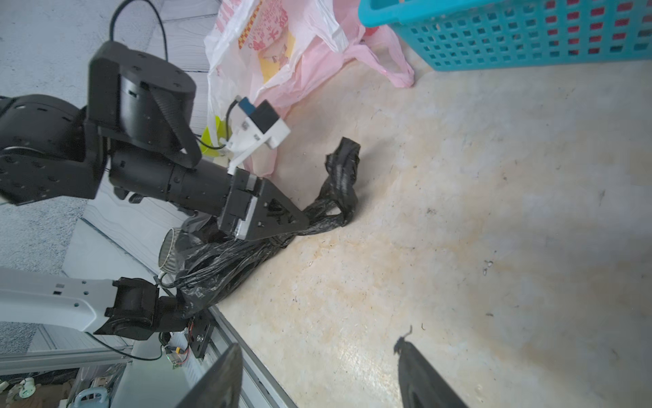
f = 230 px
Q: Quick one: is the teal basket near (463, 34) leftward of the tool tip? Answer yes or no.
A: no
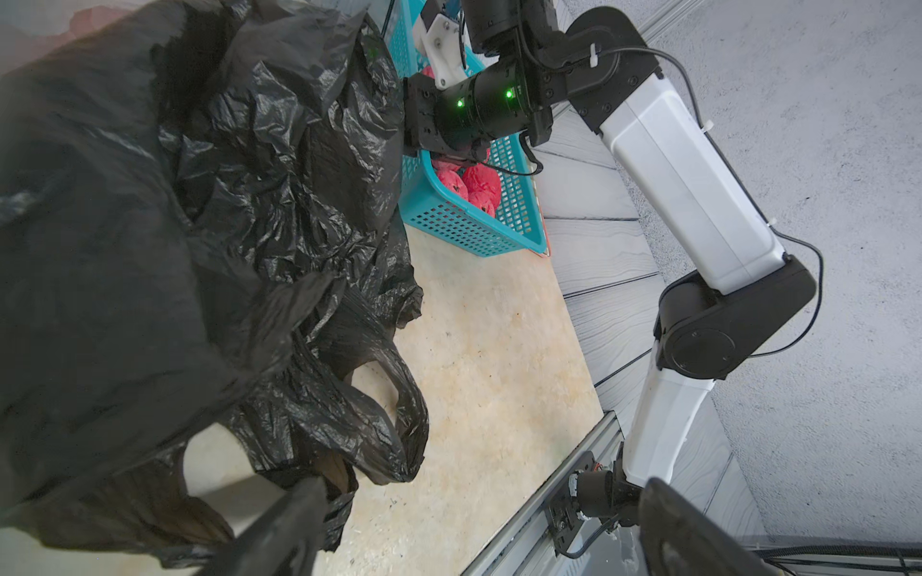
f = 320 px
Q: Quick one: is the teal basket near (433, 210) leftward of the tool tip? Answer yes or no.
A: yes
